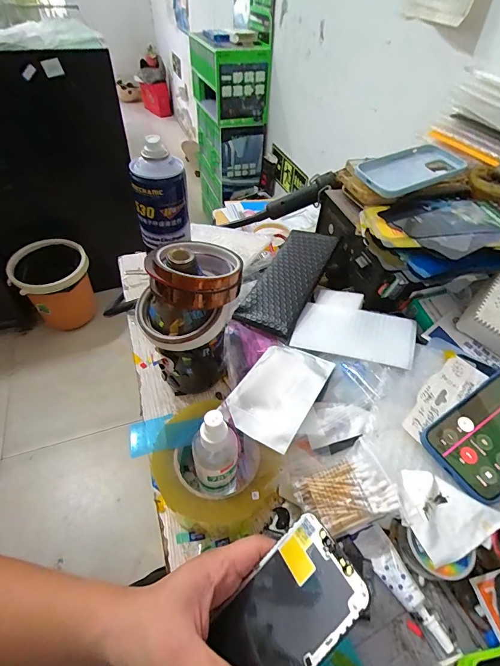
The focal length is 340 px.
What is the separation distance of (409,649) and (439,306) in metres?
0.364

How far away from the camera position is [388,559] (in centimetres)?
31.0

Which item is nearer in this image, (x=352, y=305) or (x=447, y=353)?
(x=447, y=353)

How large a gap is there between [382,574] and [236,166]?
5.411ft

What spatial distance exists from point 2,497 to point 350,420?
1.136m

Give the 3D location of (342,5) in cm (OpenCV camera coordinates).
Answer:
(27.5, -97.4, 102.1)

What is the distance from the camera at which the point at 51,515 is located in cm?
100.7

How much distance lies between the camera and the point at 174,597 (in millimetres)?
240

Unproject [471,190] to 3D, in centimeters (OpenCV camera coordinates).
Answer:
(31.3, -20.1, 48.6)

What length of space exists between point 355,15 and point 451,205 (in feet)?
3.054

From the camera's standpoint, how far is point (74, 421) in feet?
3.945

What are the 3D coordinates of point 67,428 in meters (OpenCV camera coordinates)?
(-0.629, 0.329, 1.184)

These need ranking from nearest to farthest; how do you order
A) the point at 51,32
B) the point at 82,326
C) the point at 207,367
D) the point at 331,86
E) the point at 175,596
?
the point at 175,596
the point at 207,367
the point at 51,32
the point at 331,86
the point at 82,326

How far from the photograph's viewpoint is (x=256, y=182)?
169.5 cm

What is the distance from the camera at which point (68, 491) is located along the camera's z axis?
103.9 cm

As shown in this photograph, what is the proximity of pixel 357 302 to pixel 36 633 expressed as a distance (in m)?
0.446

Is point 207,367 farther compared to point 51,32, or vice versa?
point 51,32

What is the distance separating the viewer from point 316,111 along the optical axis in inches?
51.36

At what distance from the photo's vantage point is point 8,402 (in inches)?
47.23

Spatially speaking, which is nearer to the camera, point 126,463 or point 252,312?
point 252,312

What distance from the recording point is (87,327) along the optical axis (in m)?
1.449

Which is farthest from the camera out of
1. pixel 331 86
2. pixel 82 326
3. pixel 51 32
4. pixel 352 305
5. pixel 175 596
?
pixel 82 326

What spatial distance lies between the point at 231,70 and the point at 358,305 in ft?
4.488
